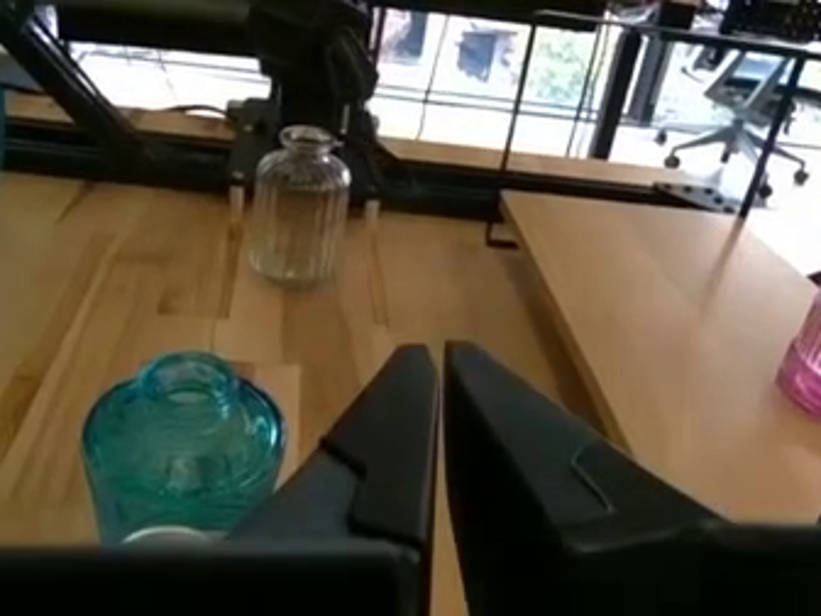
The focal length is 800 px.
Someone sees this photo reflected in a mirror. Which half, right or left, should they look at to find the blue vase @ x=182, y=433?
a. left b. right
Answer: b
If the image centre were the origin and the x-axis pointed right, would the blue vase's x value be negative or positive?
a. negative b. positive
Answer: a
